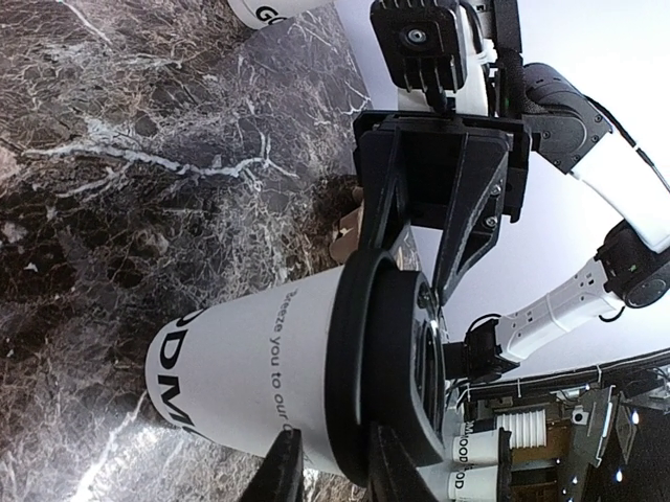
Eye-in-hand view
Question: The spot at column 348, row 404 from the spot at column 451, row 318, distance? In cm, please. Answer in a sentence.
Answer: A string stretched from the spot at column 348, row 404 to the spot at column 451, row 318 would measure 75.0 cm.

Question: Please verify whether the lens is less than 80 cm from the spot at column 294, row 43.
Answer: yep

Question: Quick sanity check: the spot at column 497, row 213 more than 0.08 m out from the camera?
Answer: yep

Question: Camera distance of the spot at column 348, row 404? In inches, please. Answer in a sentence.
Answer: The distance from the camera to the spot at column 348, row 404 is 3.4 in.

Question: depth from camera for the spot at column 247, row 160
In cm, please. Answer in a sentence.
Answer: The spot at column 247, row 160 lies at roughly 24.5 cm from the camera.

